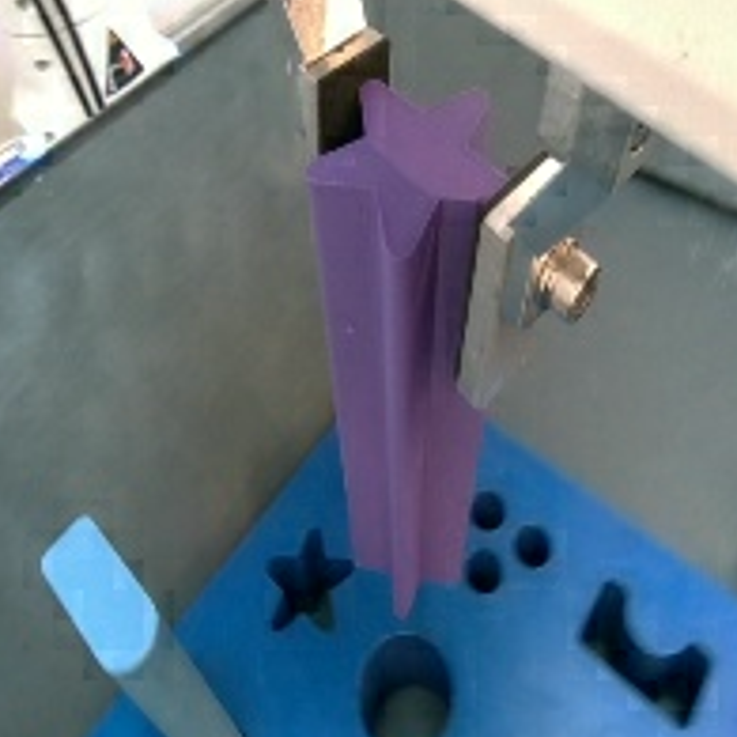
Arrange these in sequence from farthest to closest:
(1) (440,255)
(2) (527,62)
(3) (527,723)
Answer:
(2) (527,62) > (3) (527,723) > (1) (440,255)

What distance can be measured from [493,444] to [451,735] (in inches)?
4.72

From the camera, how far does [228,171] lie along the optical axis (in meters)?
0.36

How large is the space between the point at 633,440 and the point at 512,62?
0.808 ft

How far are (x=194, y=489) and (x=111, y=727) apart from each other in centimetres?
10.0

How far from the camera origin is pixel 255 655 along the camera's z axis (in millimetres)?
278

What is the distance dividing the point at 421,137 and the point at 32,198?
0.839 feet

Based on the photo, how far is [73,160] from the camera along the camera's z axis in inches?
12.53

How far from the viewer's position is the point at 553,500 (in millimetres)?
300

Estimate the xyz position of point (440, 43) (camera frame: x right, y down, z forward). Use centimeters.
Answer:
(5.3, -17.9, 44.3)

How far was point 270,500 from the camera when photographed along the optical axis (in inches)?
13.83

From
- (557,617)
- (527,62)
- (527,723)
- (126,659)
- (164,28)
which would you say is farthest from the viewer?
(164,28)

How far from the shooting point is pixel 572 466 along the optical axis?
368 mm

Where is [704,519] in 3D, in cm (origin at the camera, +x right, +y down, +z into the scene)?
(19.6, 6.6, 33.8)

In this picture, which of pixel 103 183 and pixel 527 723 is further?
pixel 103 183

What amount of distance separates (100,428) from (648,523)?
12.20 inches

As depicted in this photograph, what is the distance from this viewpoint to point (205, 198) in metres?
0.35

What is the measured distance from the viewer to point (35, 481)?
293 mm

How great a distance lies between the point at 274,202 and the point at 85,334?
0.412 feet

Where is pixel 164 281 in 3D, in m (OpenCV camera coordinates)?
(-0.114, -0.036, 0.334)

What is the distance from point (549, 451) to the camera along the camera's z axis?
0.38 m

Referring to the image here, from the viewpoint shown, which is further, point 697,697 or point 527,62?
point 527,62
